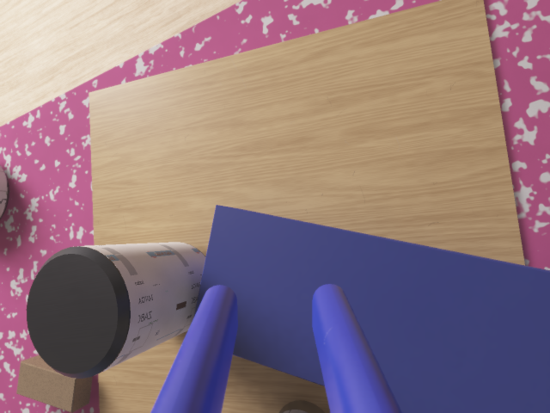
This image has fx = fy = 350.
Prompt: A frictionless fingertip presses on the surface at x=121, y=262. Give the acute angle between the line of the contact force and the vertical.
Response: 90°

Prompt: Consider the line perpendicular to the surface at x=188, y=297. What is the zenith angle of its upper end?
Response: 90°

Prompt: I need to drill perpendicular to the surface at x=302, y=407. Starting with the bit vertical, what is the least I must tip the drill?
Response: 90°

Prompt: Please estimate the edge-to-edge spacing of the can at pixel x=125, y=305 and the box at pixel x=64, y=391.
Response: 0.084m

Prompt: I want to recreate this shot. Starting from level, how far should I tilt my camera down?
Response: 72°

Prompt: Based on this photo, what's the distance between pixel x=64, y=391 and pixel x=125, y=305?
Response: 0.191m

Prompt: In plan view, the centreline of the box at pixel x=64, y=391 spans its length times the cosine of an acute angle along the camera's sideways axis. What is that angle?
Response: 6°

